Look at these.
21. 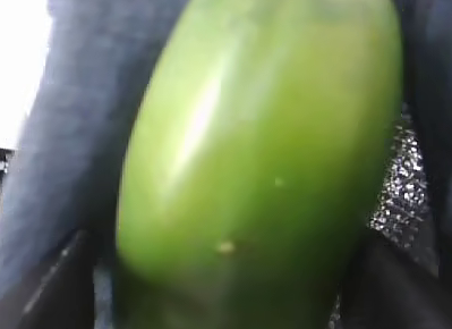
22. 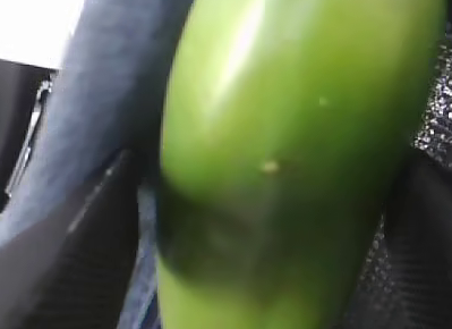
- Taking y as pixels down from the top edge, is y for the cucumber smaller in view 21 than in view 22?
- No.
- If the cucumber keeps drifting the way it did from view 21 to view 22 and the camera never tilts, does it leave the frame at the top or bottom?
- Top.
